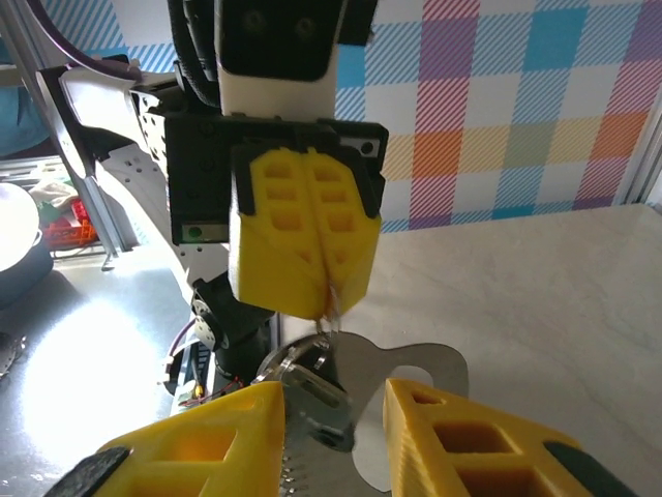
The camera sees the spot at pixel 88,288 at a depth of 0.673 metres.
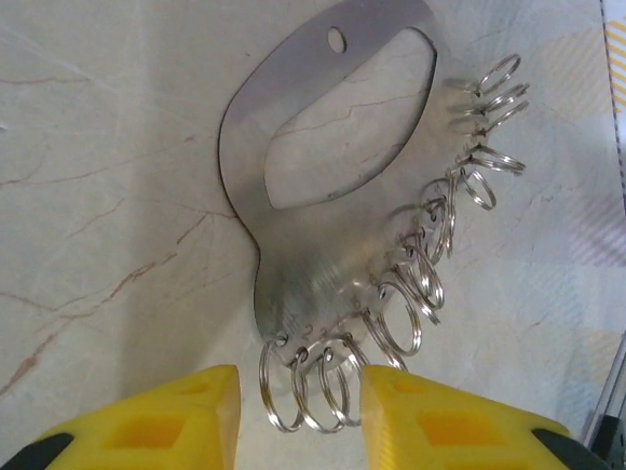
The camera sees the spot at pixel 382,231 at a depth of 0.144 metres.
